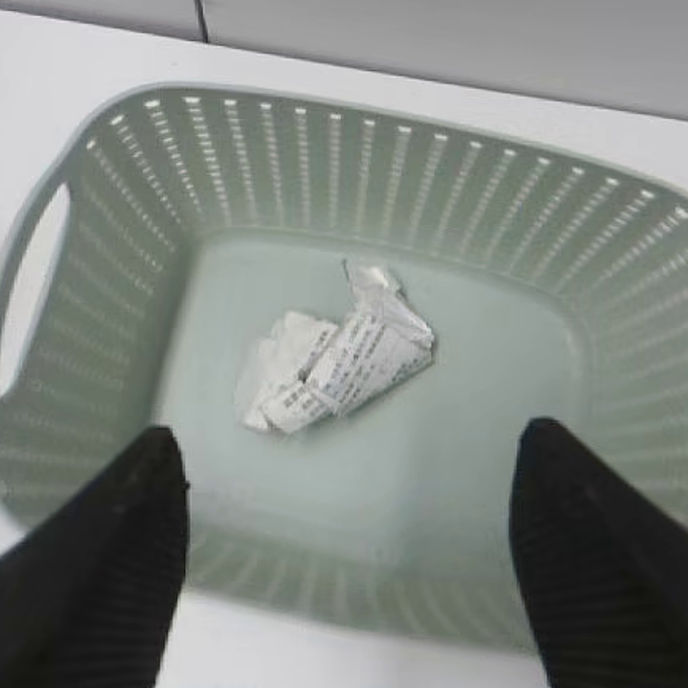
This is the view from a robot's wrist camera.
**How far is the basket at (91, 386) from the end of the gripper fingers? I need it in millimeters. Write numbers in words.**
one hundred sixty millimetres

